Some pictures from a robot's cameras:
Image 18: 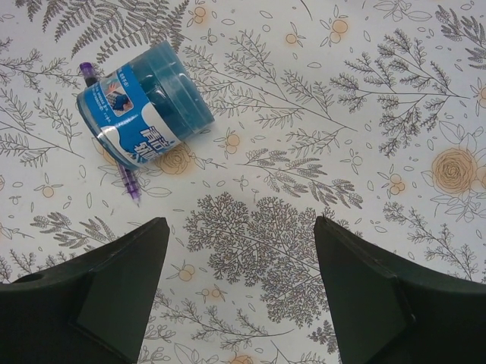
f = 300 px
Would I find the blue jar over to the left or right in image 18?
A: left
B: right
A

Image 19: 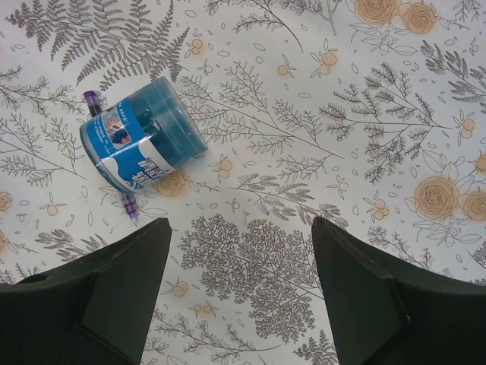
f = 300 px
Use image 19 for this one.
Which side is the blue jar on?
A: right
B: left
B

